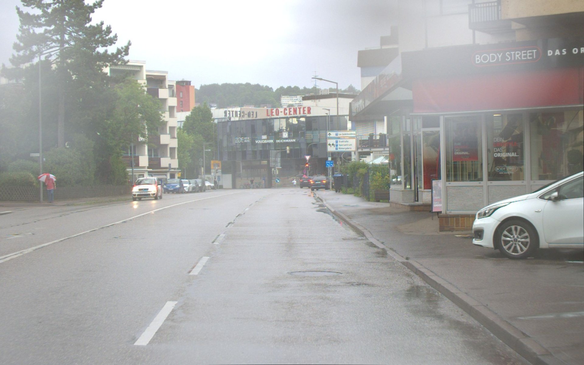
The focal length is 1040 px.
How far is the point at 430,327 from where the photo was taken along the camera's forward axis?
9940mm

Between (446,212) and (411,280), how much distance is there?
12364mm

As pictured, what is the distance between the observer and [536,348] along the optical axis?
26.7 feet

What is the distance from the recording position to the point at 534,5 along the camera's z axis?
20202 mm

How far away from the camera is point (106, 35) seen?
69.2m

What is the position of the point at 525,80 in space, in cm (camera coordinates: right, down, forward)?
(465, -192, 2058)

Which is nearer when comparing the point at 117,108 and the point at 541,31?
the point at 541,31

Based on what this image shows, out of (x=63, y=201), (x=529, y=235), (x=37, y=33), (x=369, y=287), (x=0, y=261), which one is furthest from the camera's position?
(x=37, y=33)

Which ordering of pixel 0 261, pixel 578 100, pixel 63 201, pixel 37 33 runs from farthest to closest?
1. pixel 37 33
2. pixel 63 201
3. pixel 578 100
4. pixel 0 261

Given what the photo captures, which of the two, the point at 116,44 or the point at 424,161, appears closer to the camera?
the point at 424,161

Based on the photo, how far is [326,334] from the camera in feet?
31.9

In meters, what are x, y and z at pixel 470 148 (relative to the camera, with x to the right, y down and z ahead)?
(3.90, -0.64, 22.56)

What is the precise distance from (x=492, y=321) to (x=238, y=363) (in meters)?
2.81

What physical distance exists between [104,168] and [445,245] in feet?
177

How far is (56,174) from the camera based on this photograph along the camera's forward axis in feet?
187

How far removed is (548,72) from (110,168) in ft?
197

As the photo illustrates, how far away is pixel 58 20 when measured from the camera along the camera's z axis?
224 feet

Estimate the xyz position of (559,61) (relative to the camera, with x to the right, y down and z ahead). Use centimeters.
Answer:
(516, -223, 1999)

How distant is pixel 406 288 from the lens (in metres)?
13.2

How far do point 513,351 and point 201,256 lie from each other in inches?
388

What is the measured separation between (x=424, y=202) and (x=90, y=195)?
1553 inches

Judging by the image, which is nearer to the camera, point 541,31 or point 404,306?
point 404,306

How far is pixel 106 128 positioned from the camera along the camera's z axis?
7242cm
